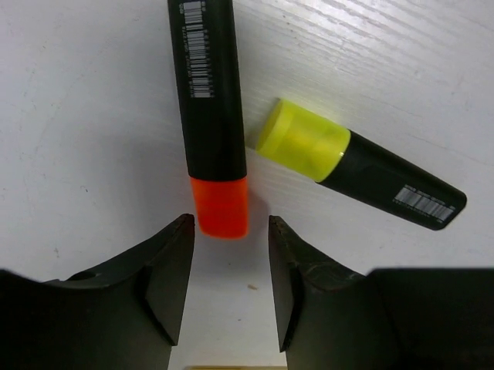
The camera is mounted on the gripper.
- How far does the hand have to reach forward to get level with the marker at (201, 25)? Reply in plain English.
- For the fingertips to be even with the marker at (201, 25), the arm must advance 2.7 cm.
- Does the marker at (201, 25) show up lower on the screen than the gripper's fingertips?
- No.
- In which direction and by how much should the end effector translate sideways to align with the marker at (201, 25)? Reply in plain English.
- The lateral move that lines the hand up with the marker at (201, 25) is 0.8 cm left.
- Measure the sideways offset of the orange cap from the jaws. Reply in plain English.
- The side offset from the fingertips to the orange cap works out to 0.3 cm left.
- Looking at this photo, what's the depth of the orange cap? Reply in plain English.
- From the lens, the orange cap is about 13.6 cm away.
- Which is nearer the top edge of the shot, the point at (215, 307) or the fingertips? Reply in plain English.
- The fingertips are nearer the top of the shot than the point at (215, 307).
